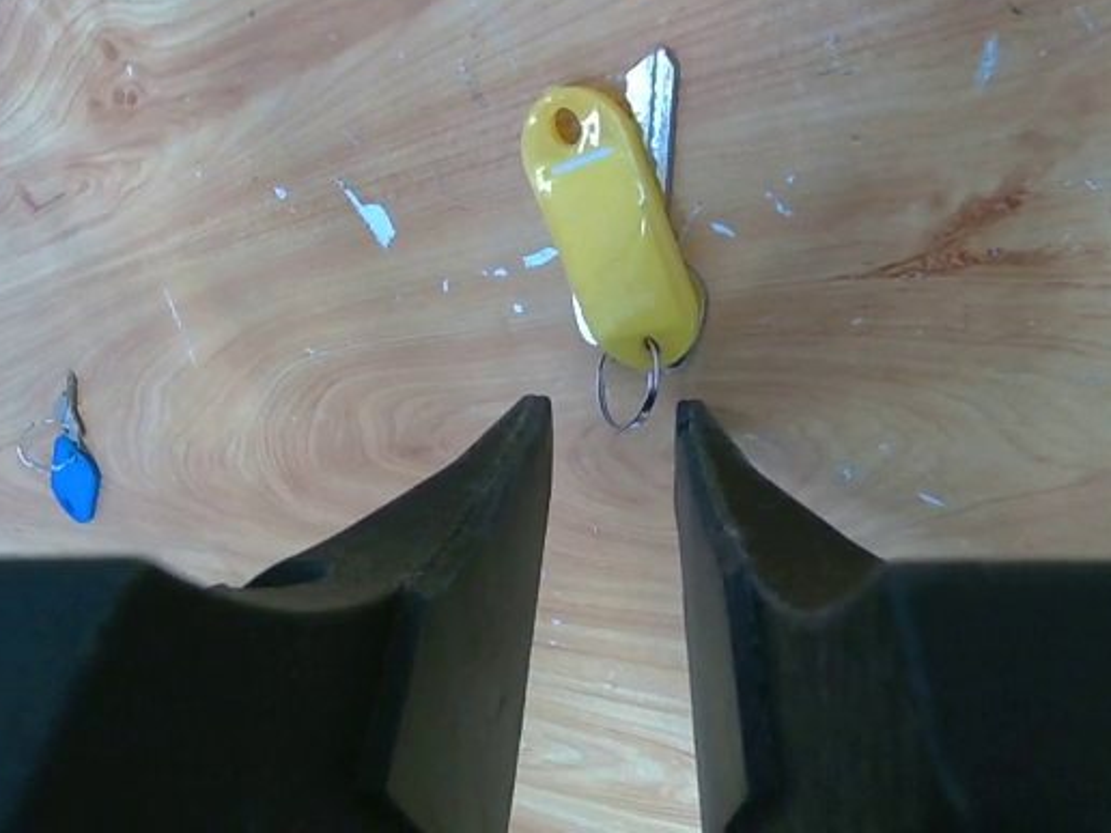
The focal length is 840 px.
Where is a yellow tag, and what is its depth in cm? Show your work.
Position in the image: (595, 186)
Endpoints: (559, 89), (654, 341)
Span in pixels = √((654 − 559)² + (341 − 89)²) = 269 px
True span ≈ 4.4 cm
Distance = focal length × true span / span in pixels = 840 × 4.4 / 269 = 13.7 cm
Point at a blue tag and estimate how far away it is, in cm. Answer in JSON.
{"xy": [78, 478], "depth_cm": 30.1}
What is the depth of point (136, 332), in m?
0.243
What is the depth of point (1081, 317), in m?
0.112
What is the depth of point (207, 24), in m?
0.176
